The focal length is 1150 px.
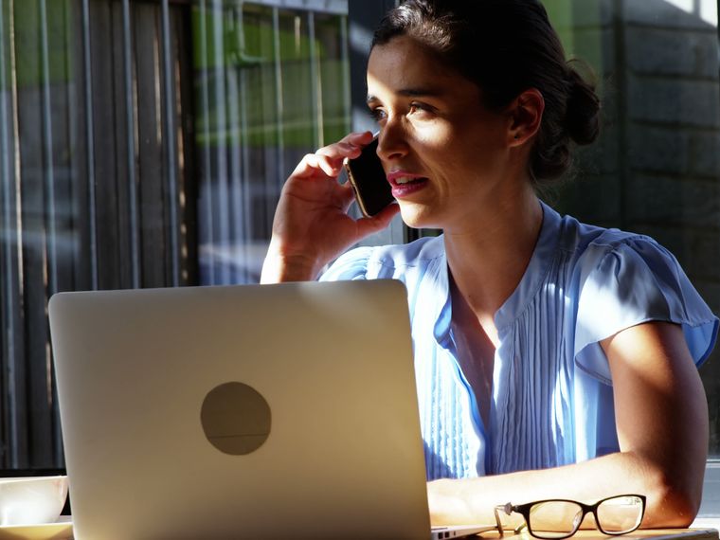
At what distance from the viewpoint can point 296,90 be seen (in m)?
3.18

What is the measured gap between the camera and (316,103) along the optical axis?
3.16m

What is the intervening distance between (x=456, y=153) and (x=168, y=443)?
847 mm

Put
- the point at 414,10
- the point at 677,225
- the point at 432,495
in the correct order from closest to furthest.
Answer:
the point at 432,495 → the point at 414,10 → the point at 677,225

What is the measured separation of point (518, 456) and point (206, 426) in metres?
0.78

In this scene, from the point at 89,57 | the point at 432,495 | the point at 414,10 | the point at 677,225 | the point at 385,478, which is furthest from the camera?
the point at 89,57

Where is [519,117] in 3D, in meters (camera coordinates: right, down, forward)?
(0.25, -0.24, 1.80)

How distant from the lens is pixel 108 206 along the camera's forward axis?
126 inches

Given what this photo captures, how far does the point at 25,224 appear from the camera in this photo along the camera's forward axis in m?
2.92

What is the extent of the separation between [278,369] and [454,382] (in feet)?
2.61

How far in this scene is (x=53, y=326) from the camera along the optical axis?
3.49ft

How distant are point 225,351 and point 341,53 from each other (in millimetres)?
2263

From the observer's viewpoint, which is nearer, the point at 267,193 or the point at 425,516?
the point at 425,516

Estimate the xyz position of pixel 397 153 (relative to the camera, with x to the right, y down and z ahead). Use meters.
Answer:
(0.06, -0.18, 1.77)

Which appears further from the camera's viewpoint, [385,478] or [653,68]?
[653,68]

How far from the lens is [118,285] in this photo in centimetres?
320

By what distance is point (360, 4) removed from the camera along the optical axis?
7.63 feet

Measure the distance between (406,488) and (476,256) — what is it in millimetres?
839

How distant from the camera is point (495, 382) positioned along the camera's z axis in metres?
1.72

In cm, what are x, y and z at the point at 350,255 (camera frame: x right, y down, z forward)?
(-2, -3, 202)

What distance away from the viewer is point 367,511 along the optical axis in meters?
1.01

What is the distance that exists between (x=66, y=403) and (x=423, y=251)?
100cm

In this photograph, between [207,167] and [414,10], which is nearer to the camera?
[414,10]
